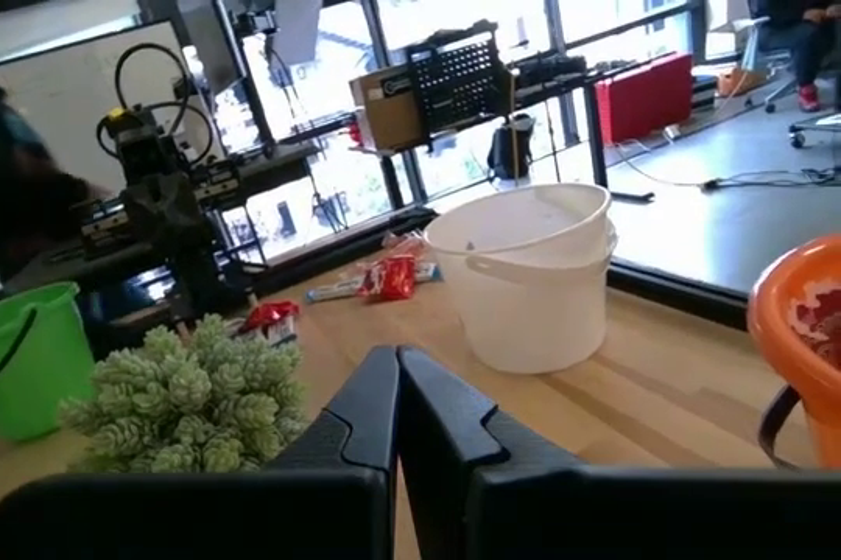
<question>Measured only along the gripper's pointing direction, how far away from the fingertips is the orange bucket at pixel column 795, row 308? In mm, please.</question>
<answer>78</answer>
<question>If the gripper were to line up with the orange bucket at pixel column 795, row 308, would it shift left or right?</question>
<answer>right</answer>
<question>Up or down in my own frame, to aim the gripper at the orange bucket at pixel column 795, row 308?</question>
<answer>down</answer>
